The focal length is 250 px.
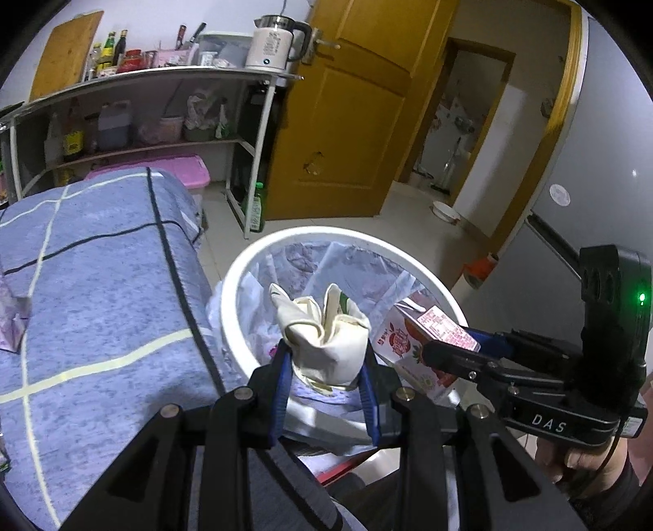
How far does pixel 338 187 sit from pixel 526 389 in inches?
53.28

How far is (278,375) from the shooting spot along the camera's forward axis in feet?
0.293

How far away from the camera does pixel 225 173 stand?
124.2cm

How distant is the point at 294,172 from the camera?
111.6 cm

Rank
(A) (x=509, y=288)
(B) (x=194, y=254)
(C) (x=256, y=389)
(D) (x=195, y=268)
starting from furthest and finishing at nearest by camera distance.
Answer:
1. (A) (x=509, y=288)
2. (B) (x=194, y=254)
3. (D) (x=195, y=268)
4. (C) (x=256, y=389)

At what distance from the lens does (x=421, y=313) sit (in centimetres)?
16.7

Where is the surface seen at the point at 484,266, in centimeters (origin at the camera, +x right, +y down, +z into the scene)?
(69.8, -6.0, 92.6)

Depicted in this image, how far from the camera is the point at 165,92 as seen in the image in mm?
738

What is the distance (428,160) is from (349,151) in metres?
2.125

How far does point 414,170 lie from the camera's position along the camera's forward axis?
264.9cm

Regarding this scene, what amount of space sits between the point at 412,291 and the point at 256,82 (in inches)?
48.58

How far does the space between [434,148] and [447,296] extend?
10.362 ft

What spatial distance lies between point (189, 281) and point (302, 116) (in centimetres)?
102.3

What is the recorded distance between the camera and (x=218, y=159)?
116.8 centimetres

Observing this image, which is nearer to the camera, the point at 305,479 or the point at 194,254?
the point at 305,479

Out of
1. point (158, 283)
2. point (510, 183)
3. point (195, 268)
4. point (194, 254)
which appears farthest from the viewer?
point (510, 183)

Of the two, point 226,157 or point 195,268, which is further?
point 226,157

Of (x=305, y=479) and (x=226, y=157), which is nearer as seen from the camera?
(x=305, y=479)

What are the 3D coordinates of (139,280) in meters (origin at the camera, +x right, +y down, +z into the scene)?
(-0.150, 0.000, 0.165)

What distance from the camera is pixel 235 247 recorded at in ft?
3.415

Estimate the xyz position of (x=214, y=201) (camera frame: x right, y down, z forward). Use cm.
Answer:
(-60.6, -44.4, 126.1)

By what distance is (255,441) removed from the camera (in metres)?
0.064

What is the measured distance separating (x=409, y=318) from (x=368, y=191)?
141.7 centimetres
